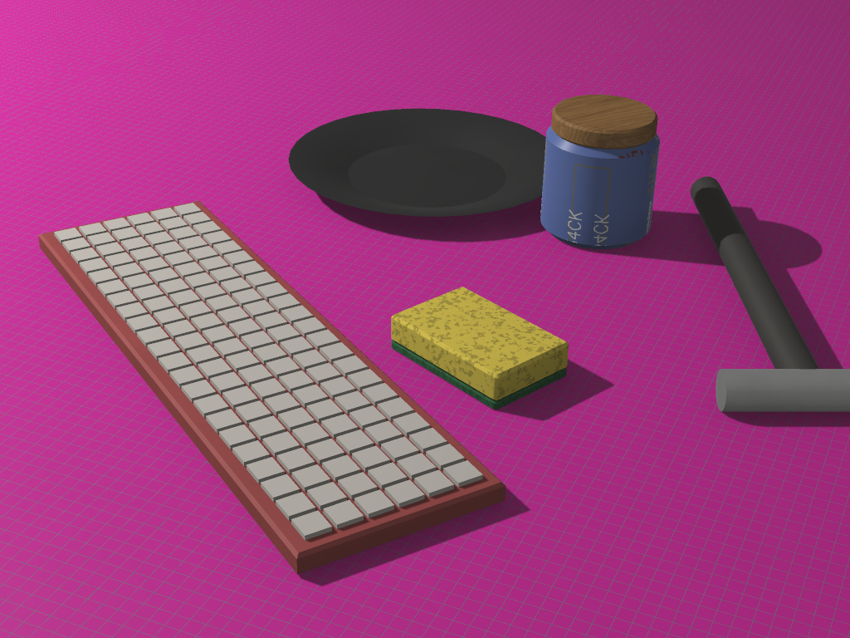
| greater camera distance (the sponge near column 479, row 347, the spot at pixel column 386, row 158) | the spot at pixel column 386, row 158 |
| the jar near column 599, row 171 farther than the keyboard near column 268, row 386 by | 0.177 m |
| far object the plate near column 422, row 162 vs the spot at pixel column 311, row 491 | the plate near column 422, row 162 |
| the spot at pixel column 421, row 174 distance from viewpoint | 1.170 m |
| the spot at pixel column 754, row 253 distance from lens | 1.008 m |
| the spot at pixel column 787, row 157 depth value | 1.233 m |
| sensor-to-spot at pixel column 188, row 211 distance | 1.066 m |
